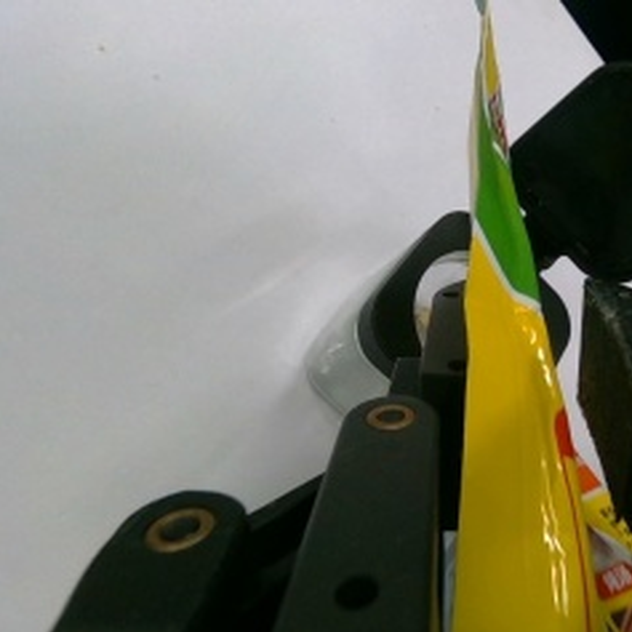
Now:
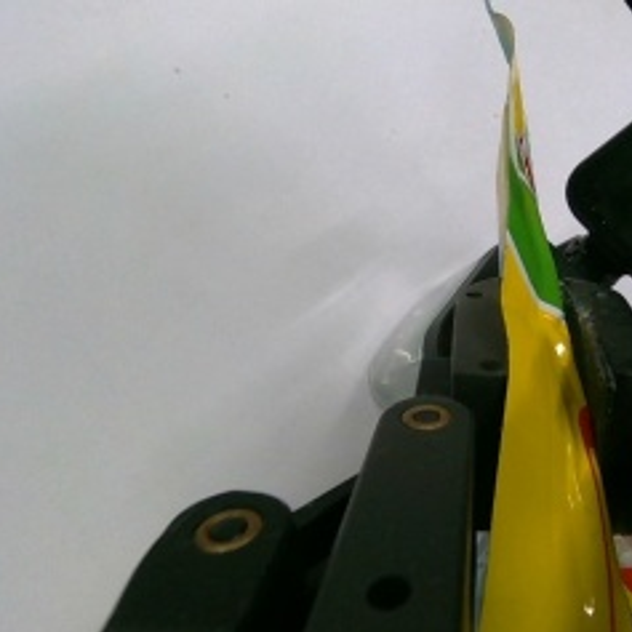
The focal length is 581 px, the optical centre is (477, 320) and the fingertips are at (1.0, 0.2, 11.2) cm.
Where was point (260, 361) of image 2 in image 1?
[190, 349]
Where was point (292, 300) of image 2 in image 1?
[224, 286]
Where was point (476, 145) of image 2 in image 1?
[416, 134]
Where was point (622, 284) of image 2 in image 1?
[559, 265]
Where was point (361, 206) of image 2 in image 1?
[298, 192]
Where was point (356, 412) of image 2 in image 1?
[292, 401]
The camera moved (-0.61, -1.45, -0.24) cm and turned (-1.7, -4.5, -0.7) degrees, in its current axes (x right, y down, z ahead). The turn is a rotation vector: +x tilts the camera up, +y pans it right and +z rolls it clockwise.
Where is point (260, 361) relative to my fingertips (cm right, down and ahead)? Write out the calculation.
Match in image 1: (190, 349)
Lens distortion: small
With the camera's turn undone = (190, 349) rotated by (1.7, 4.5, 0.7) degrees = (245, 328)
Disparity in y = 328 − 361 = -33 px
Pixels from centre = 328 − 320 = 8 px
Depth = (focal length × move down − pixels from centre × move ahead) ÷ disparity = (581 × (-1.45) − 8 × (-0.24)) ÷ (-33) = (-842.45 − (-1.92)) ÷ (-33) = -840.53 ÷ (-33) = 25.5 cm
Right of the camera = (x − centre x) × depth ÷ focal length = (260 − 477) × 25.5 ÷ 581 = -9.5 cm
Down from the camera = (y − centre y) × depth ÷ focal length = (361 − 320) × 25.5 ÷ 581 = 1.8 cm
From the fingertips = (right, down, depth) − fingertips = (-9.5, 1.8, 25.5) − (1.0, 0.2, 11.2) = (-10.5, 1.6, 14.3) cm
Between the fingers? no
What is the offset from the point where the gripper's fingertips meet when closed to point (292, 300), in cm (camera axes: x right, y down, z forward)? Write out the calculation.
Match in image 1: (224, 286)
Lens distortion: small
With the camera's turn undone = (224, 286) rotated by (1.7, 4.5, 0.7) degrees = (277, 267)
Disparity in y = 267 − 300 = -33 px
Pixels from centre = 267 − 320 = -53 px
Depth = (focal length × move down − pixels from centre × move ahead) ÷ disparity = (581 × (-1.45) − (-53) × (-0.24)) ÷ (-33) = (-842.45 − 12.72) ÷ (-33) = -855.17 ÷ (-33) = 25.9 cm
Right of the camera = (x − centre x) × depth ÷ focal length = (292 − 477) × 25.9 ÷ 581 = -8.2 cm
Down from the camera = (y − centre y) × depth ÷ focal length = (300 − 320) × 25.9 ÷ 581 = -0.9 cm
From the fingertips = (right, down, depth) − fingertips = (-8.2, -0.9, 25.9) − (1.0, 0.2, 11.2) = (-9.2, -1.1, 14.7) cm
Between the fingers? no
